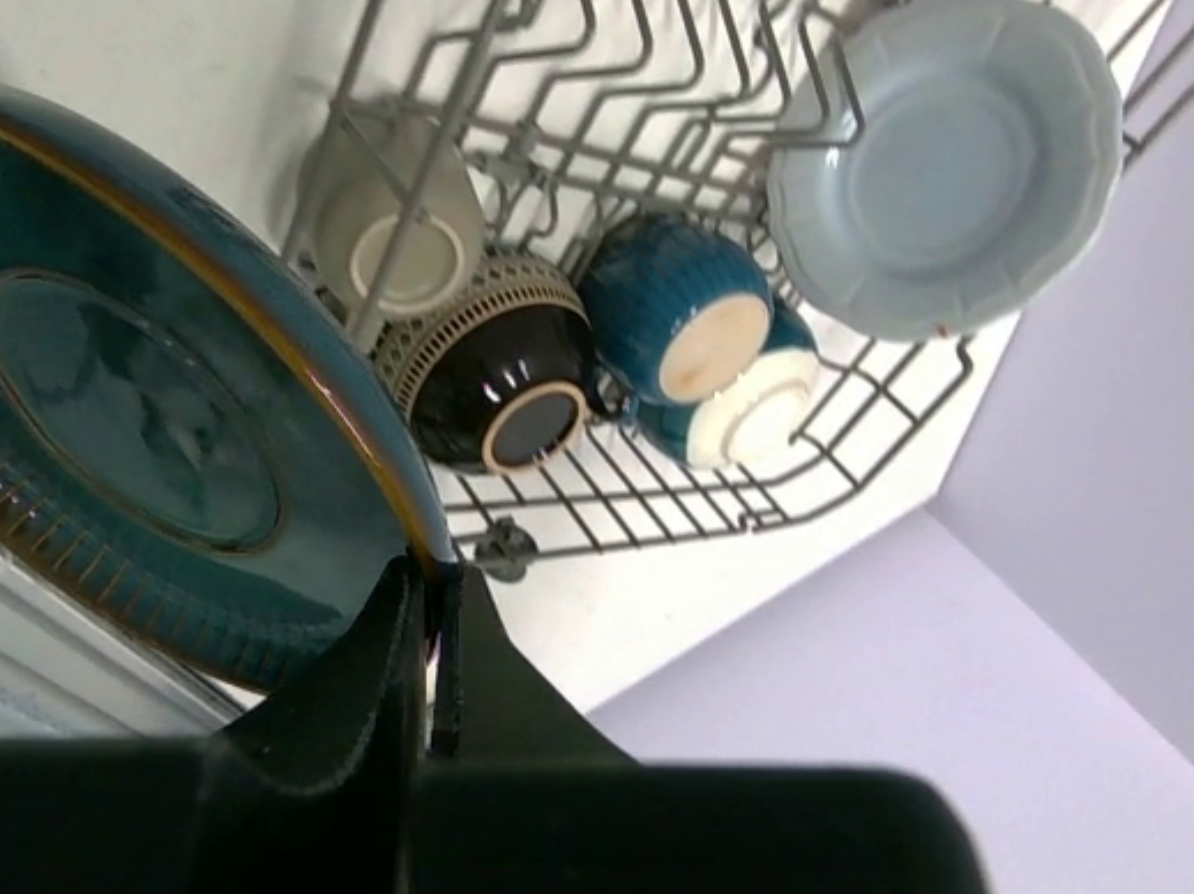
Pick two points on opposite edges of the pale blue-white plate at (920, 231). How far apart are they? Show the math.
Physical size ~ 14.5 cm
Edges: (785, 122), (1102, 212)
Size in pixels = sqrt((1102 - 785)**2 + (212 - 122)**2) = 330 px
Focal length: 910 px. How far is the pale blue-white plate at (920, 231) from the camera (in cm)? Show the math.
Depth = focal length * physical size / size in pixels = 910 * 14.5 / 330 = 40.0 cm
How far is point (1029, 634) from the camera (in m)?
0.96
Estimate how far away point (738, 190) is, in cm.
45.5
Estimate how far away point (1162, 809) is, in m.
0.85
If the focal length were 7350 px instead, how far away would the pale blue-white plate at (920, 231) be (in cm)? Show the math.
Depth = focal length * physical size / size in pixels = 7350 * 14.5 / 330 = 323.0 cm
